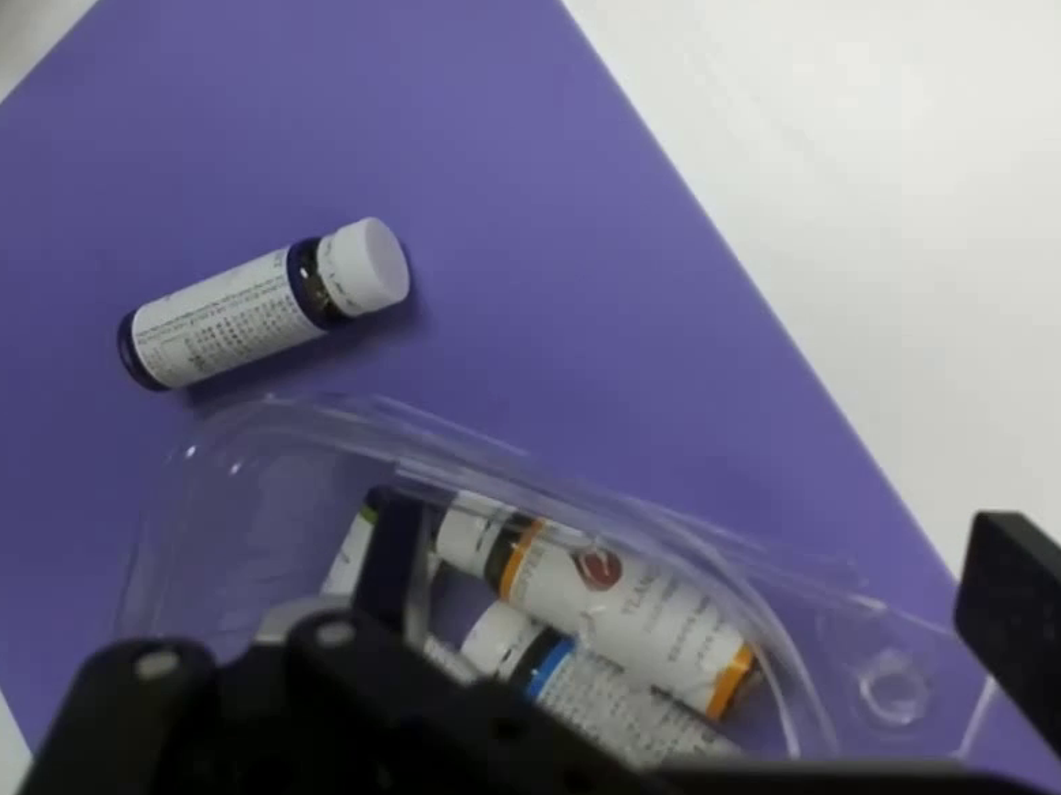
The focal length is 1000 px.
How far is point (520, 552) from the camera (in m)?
0.237
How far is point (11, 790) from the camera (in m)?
0.323
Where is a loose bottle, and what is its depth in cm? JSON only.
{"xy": [252, 309], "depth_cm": 25.6}
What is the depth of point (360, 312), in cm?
25.8
